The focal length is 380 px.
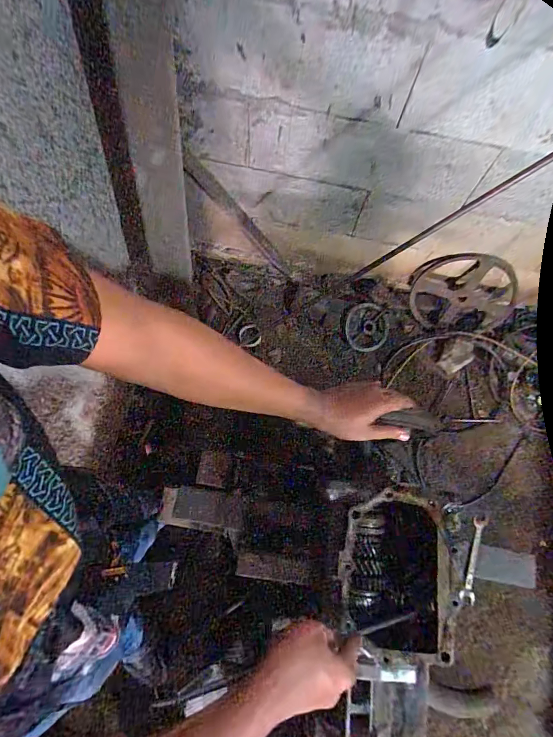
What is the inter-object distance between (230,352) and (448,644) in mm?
445

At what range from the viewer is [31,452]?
0.851 ft

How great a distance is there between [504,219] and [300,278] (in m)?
0.644

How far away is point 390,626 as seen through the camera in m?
0.478

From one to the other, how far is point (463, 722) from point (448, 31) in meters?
1.730

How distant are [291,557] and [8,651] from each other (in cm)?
43.3

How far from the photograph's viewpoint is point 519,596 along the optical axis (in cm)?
123.9

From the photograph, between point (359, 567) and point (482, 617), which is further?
point (482, 617)

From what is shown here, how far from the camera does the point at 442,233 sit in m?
1.160

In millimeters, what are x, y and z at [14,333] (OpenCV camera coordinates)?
(-165, -22, 242)

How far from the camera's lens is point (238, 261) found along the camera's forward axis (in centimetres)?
146.1

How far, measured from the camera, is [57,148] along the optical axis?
0.729 meters

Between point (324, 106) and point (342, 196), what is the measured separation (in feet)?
0.883

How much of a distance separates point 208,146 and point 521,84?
0.702m

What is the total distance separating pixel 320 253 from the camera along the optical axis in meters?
1.321

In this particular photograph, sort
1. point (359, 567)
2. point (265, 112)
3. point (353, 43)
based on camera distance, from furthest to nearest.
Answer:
1. point (265, 112)
2. point (353, 43)
3. point (359, 567)

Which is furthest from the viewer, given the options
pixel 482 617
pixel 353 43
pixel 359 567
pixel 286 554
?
pixel 482 617

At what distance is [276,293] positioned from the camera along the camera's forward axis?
4.639 feet

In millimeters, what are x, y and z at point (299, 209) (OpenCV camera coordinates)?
(68, -468, 1134)

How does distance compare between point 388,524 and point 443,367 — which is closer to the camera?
point 388,524

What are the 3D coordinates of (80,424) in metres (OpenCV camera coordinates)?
(-0.530, 0.152, 1.039)

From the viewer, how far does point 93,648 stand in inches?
15.27

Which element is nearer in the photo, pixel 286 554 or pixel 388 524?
pixel 388 524
